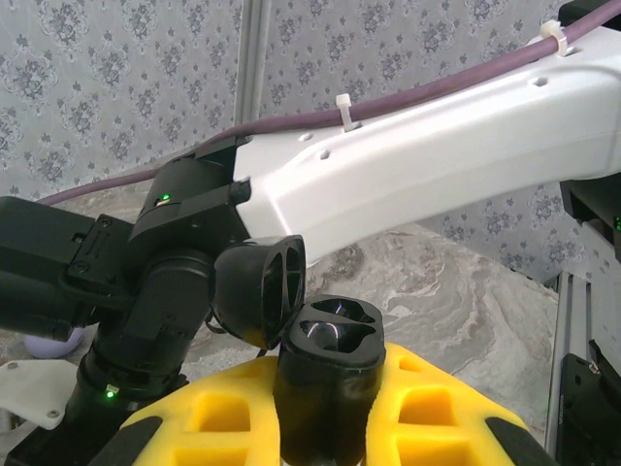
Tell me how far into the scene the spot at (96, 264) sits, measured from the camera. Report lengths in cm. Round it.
The depth is 18 centimetres.
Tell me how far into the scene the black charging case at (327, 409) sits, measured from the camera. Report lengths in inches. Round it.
I'd estimate 3 inches.
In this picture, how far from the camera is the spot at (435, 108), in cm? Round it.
Its depth is about 15 centimetres.
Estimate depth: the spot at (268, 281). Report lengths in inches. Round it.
Close to 3 inches.
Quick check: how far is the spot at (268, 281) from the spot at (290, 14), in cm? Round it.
They're about 79 centimetres apart.
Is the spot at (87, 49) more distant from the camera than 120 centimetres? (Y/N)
N.
